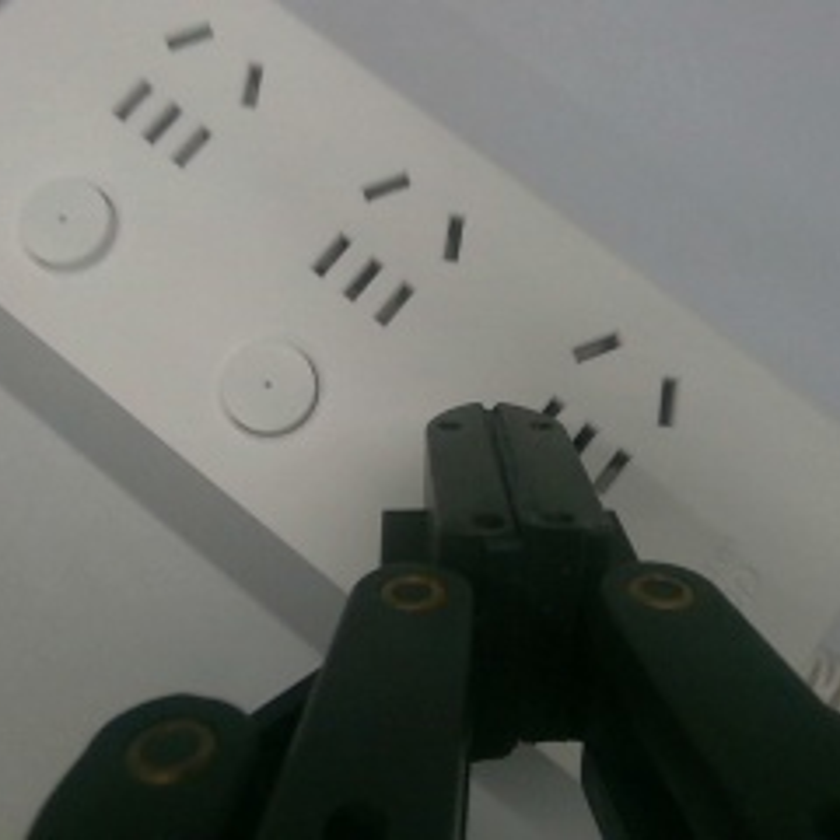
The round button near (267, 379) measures 1.4 cm across.
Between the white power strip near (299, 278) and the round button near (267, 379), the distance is 1.7 cm.
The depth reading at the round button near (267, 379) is 11.5 cm.
